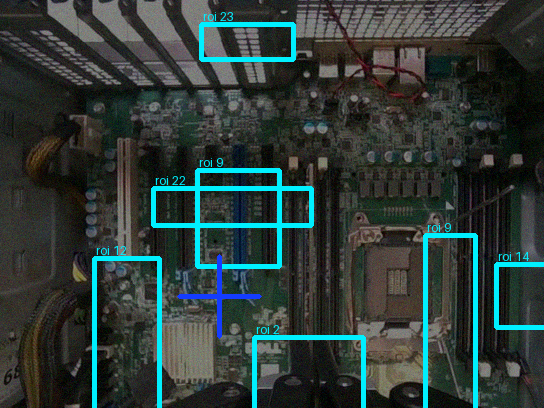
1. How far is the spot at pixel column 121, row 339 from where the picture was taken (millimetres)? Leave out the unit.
282
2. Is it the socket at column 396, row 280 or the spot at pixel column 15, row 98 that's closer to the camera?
spot at pixel column 15, row 98
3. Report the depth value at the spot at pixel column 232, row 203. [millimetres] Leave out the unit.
280
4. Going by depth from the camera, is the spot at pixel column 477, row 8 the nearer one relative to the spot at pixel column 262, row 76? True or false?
true
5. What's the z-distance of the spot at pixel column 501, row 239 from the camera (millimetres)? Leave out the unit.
268
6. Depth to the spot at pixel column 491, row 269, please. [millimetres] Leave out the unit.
270
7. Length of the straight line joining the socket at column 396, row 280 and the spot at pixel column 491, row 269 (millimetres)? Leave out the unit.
70
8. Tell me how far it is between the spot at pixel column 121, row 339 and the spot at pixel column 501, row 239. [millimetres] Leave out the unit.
292
